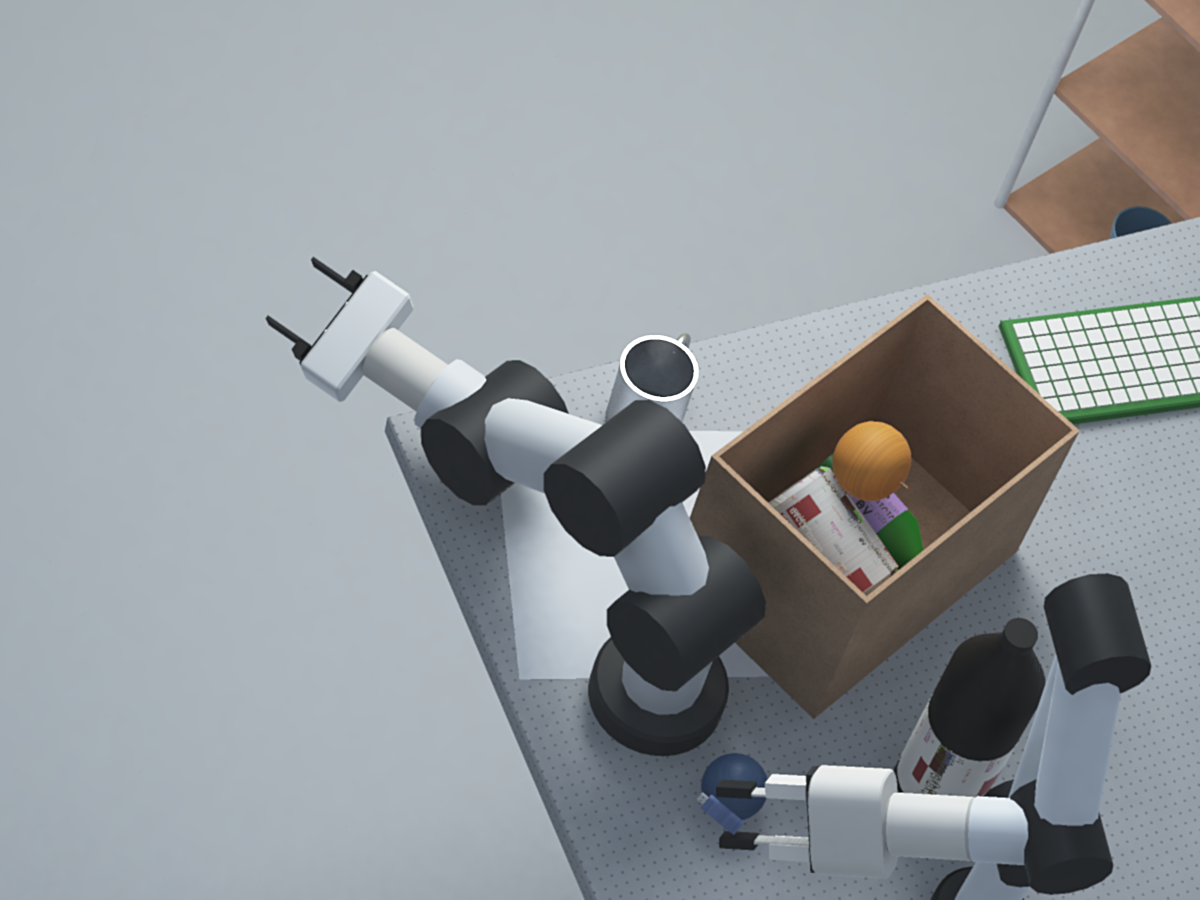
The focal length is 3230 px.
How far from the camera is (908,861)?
3.012 m

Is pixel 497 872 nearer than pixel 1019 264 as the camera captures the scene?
No

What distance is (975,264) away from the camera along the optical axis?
4.395 meters

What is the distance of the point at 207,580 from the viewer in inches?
154.71

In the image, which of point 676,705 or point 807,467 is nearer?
point 676,705

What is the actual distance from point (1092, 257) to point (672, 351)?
1.749 feet

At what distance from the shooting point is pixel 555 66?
14.650 ft

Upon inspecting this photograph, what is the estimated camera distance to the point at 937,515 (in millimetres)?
3227

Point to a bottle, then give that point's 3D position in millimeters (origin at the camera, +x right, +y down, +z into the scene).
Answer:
[974, 715], at (330, 234, 2844)

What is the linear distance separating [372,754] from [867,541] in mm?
997

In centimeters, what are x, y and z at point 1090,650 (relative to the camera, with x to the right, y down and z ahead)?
(37.8, 15.4, 248.6)

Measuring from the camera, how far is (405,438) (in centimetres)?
317.8

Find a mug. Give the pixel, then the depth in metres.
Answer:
(655, 375), 3.229 metres

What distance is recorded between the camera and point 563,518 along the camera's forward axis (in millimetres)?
2885

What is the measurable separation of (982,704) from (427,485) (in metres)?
0.625

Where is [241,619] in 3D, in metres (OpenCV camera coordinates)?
(-0.434, 0.205, 3.908)

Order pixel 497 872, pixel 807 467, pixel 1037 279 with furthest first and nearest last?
pixel 497 872
pixel 1037 279
pixel 807 467

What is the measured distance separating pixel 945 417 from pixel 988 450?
0.184ft

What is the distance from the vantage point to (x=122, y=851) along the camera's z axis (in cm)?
371.6
